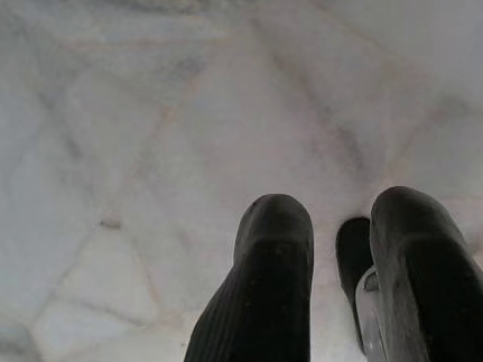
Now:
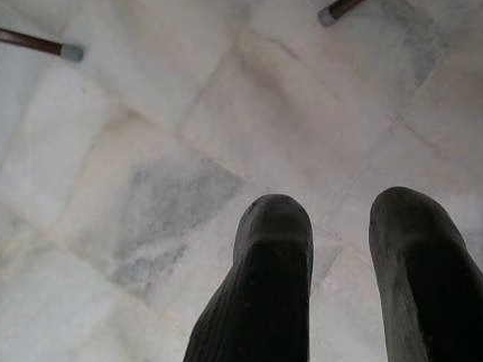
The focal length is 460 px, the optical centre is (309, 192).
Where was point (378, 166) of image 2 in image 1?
[467, 108]
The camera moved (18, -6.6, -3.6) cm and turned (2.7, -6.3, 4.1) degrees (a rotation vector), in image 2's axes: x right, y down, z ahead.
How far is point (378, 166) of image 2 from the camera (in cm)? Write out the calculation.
Same point in image 1: (467, 108)
Lens distortion: small
Corrected for the turn = (467, 108) rotated by (-2.7, 6.3, -4.1) degrees = (518, 114)
Parallax in x = 518 − 378 = 140 px
Pixels from centre = 518 − 309 = 209 px
Depth = (focal length × move right − pixels from centre × move ahead) ÷ parallax = (460 × 18 − 209 × (-3.6)) ÷ 140 = (8280 − (-752.4)) ÷ 140 = 9032.4 ÷ 140 = 64.5 cm
